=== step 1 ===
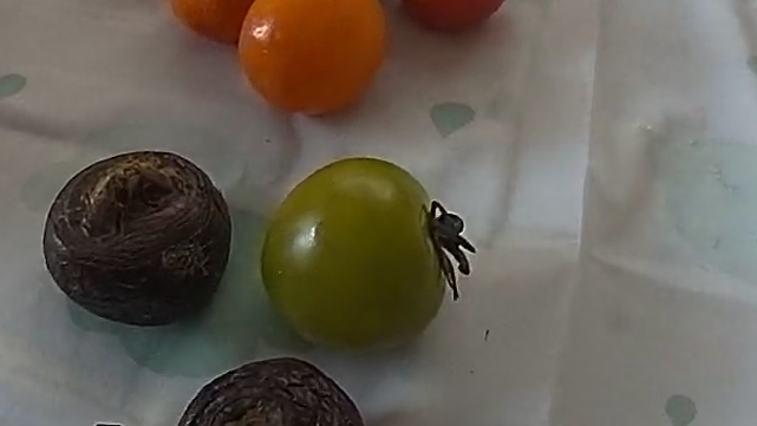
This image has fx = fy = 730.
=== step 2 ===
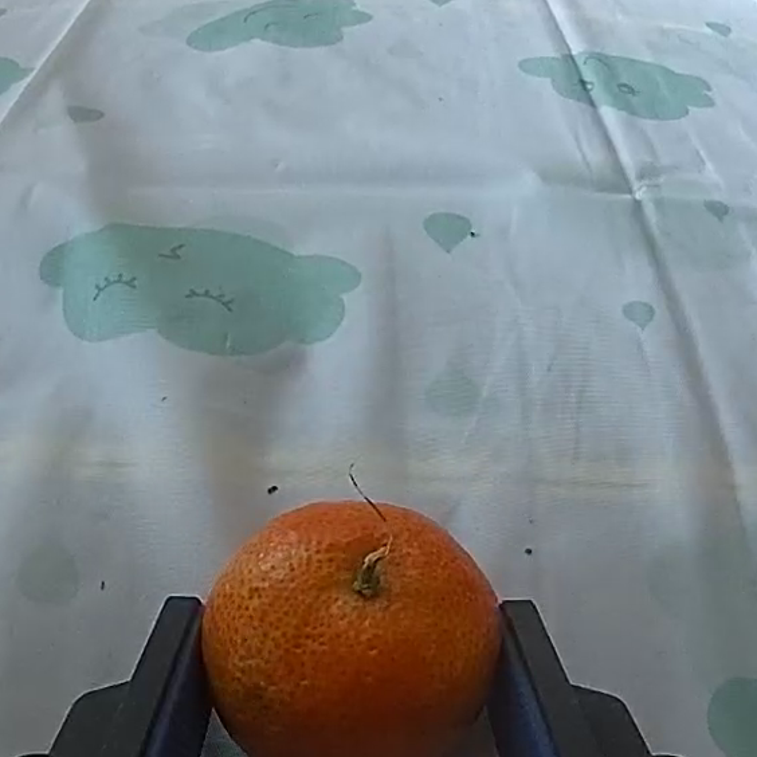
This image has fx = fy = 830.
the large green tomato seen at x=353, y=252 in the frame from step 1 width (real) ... 4 cm.
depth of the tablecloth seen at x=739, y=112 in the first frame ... 18 cm.
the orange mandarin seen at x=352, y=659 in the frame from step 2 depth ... 10 cm.
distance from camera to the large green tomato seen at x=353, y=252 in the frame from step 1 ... 13 cm.
